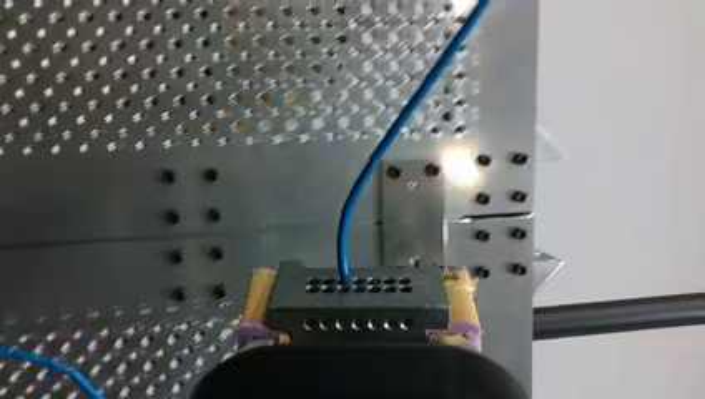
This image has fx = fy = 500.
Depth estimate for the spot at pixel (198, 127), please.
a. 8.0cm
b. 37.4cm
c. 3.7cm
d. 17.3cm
b

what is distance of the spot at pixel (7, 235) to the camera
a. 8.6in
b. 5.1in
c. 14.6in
c

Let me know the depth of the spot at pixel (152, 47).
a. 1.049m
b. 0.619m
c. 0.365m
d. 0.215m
c

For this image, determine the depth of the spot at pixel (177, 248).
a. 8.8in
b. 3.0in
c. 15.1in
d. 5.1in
c

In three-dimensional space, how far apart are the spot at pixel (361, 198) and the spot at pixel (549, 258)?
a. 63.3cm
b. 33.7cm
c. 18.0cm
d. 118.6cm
c

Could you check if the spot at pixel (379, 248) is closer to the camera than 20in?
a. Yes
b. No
a

